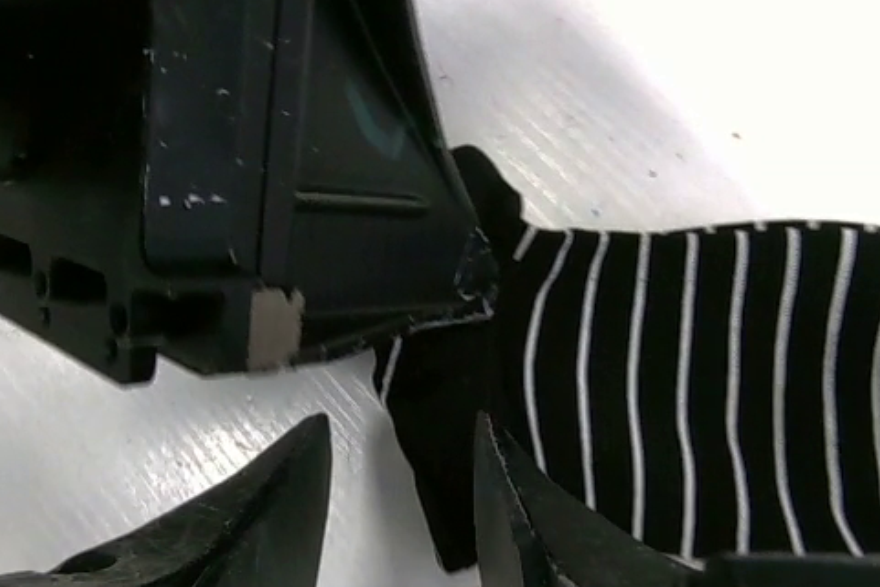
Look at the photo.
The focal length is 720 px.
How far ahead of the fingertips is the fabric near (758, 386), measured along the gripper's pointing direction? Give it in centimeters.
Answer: 1.9 centimeters
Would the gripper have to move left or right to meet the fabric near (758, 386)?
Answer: Right
